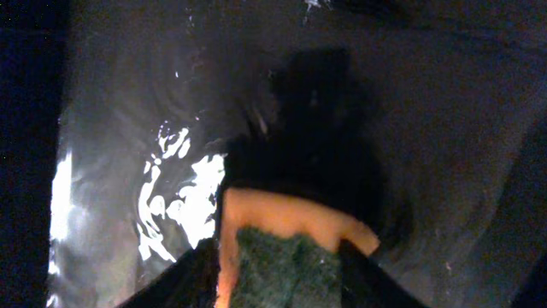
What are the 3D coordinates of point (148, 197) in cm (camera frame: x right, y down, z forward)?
(-4.9, 1.6, 10.5)

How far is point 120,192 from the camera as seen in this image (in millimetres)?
105

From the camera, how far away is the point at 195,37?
3.55 inches

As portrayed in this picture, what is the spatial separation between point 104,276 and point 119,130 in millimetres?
64

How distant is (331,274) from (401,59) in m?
0.072

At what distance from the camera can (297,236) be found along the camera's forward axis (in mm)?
90

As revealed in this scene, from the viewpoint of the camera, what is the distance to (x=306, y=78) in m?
0.090

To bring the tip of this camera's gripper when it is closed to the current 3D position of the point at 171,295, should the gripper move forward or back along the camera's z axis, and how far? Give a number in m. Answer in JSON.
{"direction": "back", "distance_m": 0.037}

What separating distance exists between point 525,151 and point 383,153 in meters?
0.046

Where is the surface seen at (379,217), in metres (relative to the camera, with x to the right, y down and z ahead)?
(0.037, 0.023, 0.099)

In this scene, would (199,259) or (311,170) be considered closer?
(199,259)

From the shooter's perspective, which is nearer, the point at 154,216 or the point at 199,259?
the point at 199,259

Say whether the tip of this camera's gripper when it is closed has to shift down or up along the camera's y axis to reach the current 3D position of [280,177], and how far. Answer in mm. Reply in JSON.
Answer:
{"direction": "up", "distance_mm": 25}

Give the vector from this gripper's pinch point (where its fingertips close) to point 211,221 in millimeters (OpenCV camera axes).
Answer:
(-23, -9, 10)

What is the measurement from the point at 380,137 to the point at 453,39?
3.6cm

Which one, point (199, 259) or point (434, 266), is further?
point (434, 266)

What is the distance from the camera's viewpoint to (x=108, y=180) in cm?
10.5

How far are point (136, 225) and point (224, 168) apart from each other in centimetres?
4.4

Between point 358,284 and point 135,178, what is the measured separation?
84mm

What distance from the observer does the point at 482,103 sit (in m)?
0.087

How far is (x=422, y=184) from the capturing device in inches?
3.74

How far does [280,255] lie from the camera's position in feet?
0.293

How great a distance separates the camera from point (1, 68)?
0.096 meters

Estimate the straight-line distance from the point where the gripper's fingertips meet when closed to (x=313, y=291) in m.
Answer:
0.018

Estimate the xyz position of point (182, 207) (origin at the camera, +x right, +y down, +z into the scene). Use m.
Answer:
(-0.035, 0.020, 0.105)
